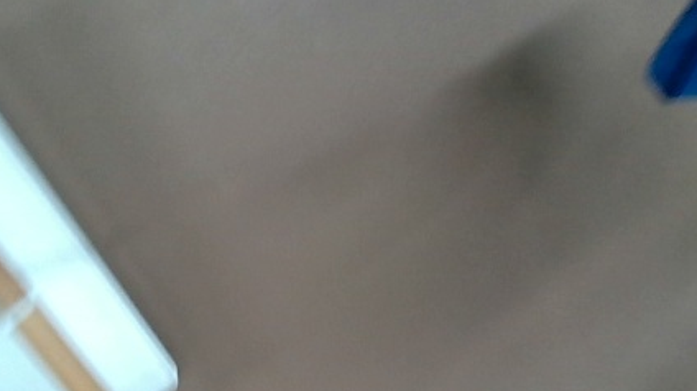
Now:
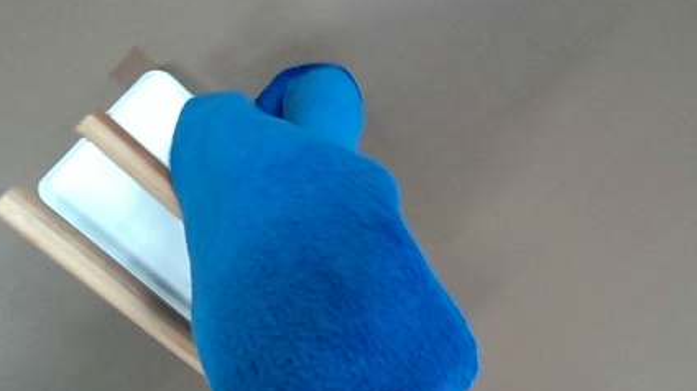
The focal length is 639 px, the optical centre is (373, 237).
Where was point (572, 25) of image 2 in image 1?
[386, 116]
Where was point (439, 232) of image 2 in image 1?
[219, 288]
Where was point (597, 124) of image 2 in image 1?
[392, 213]
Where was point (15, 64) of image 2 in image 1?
out of view
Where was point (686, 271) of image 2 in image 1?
[446, 371]
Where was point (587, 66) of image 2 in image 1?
[392, 157]
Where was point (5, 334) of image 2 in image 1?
out of view
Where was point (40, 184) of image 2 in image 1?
out of view
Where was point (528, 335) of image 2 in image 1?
out of view
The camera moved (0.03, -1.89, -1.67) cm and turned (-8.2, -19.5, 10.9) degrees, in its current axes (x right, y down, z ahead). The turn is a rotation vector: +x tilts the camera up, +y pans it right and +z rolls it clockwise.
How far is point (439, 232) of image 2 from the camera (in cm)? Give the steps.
Same point in image 1: (219, 288)
Lens distortion: small
Without the rotation = (219, 288) rotated by (8.2, 19.5, -10.9) degrees = (442, 203)
Disparity in y = 203 - 232 = -29 px
Pixels from centre = 203 - 237 = -34 px
Depth = (focal length × move down - pixels from centre × move ahead) / disparity = (639 × (-1.89) - (-34) × (-1.67)) / (-29) = (-1207.71 - 56.78) / (-29) = -1264.49 / (-29) = 43.6 cm
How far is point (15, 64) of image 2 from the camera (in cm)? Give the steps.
Same point in image 1: out of view, so can't triangulate
Depth ≈ 35.9 cm
